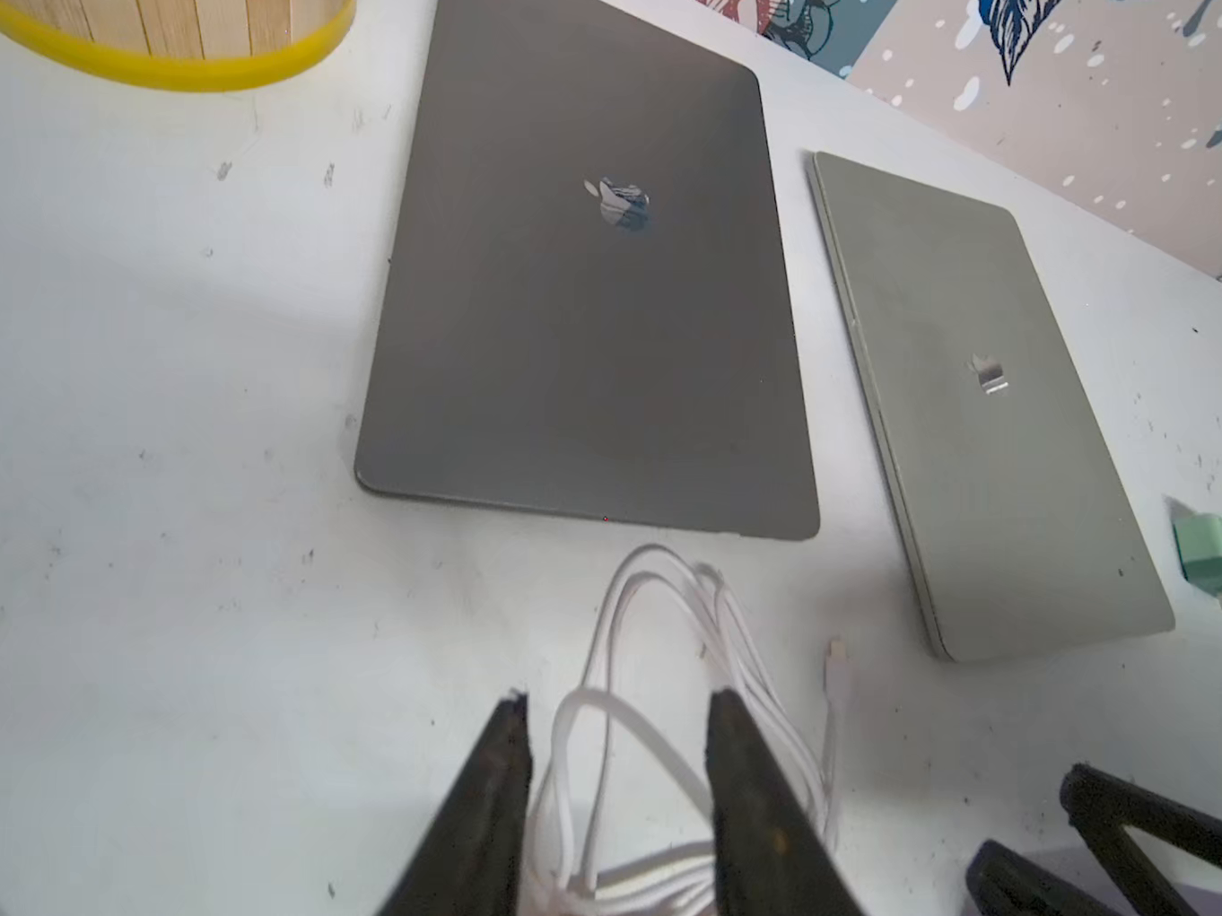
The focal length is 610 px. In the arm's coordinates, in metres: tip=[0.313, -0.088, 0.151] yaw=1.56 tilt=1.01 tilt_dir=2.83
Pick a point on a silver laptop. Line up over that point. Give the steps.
Silver laptop: at (1025, 548)
Spot straight below the gripper: (441, 716)
Error right in the image ≈ 0.313 m
Error up in the image ≈ 0.077 m
Image right, in the arm's axes = (cos(yaw), sin(yaw)) = (cos(1.56), sin(1.56)) = (0.011, 1.000)
Image up, in the arm's axes = (-sin(yaw), cos(yaw)) = (-1.000, 0.011)
Move = error right * image right + error up * image up = 0.313 * (0.011, 1.000) + 0.077 * (-1.000, 0.011) = (-0.074, 0.314) m
Goal = tip + move = (0.313, -0.088) + (-0.074, 0.314) = (0.239, 0.226) m
Length of the move = sqrt((-0.074)^2 + 0.314^2) = 0.323 m
Lined up before moving (within 0.02 m)? 0.323 >= 0.02, so no
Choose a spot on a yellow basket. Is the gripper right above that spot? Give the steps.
Yellow basket: at (176, 5)
Spot straight below the gripper: (441, 716)
Error right in the image ≈ -0.132 m
Error up in the image ≈ 0.220 m
Image right, in the arm's axes = (cos(yaw), sin(yaw)) = (cos(1.56), sin(1.56)) = (0.011, 1.000)
Image up, in the arm's axes = (-sin(yaw), cos(yaw)) = (-1.000, 0.011)
Move = error right * image right + error up * image up = -0.132 * (0.011, 1.000) + 0.220 * (-1.000, 0.011) = (-0.221, -0.130) m
Goal = tip + move = (0.313, -0.088) + (-0.221, -0.130) = (0.092, -0.218) m
Length of the move = sqrt((-0.221)^2 + (-0.130)^2) = 0.256 m
Lined up (within 0.02 m)? 0.256 >= 0.02, so no
